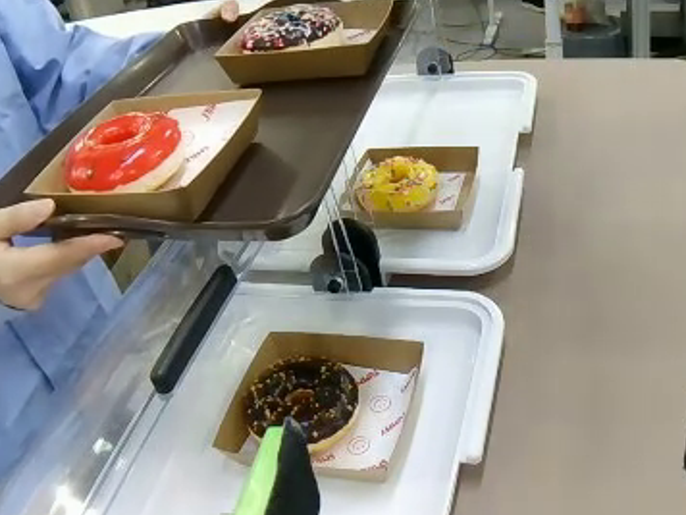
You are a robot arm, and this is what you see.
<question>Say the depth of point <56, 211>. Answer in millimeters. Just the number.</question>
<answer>464</answer>
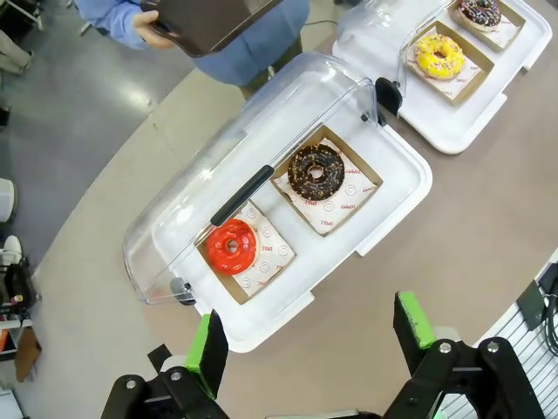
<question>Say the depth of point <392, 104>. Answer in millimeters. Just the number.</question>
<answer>451</answer>
